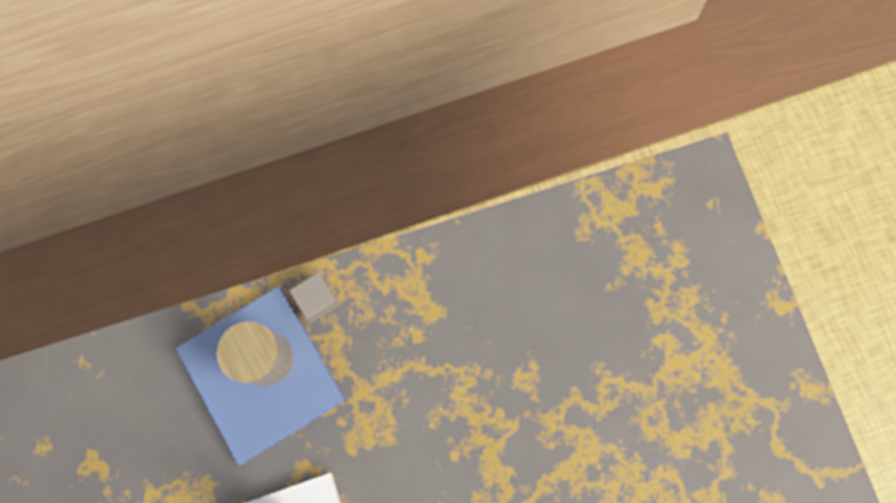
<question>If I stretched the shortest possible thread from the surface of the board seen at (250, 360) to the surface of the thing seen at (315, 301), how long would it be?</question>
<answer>0.2 inches</answer>
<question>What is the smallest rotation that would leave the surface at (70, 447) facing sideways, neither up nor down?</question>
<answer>90 deg</answer>
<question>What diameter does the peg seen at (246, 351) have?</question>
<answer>1.3 inches</answer>
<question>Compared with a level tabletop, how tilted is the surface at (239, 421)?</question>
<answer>0 deg</answer>
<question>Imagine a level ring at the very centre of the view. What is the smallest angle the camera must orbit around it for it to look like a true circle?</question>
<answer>11 deg</answer>
